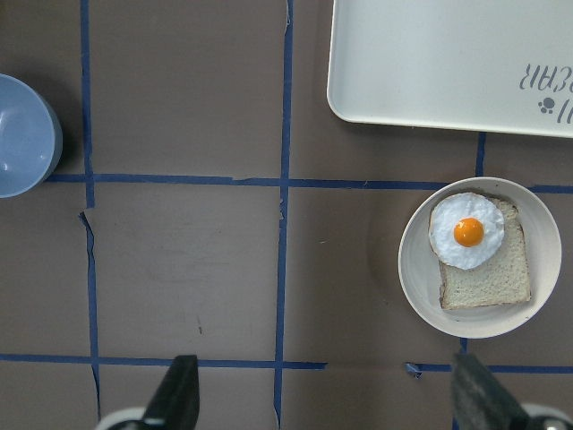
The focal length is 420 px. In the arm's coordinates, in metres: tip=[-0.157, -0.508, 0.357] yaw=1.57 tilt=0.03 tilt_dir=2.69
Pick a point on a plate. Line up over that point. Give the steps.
Plate: pixel (418, 269)
Going straight down, the gripper lands at: (296, 238)
Error right in the image ≈ 0.152 m
Error up in the image ≈ -0.042 m
Image right, in the arm's axes = (cos(yaw), sin(yaw)) = (cos(1.57), sin(1.57)) = (0.001, 1.000)
Image up, in the arm's axes = (-sin(yaw), cos(yaw)) = (-1.000, 0.001)
Move = error right × image right + error up × image up = 0.152 × (0.001, 1.000) + (-0.042) × (-1.000, 0.001) = (0.042, 0.152) m
New position = tip + move = (-0.157, -0.508) + (0.042, 0.152) = (-0.115, -0.356) m
Distance to move = √(0.042² + 0.152²) = 0.158 m
Lined up already (within 0.02 m)? 0.158 ≥ 0.02, so no
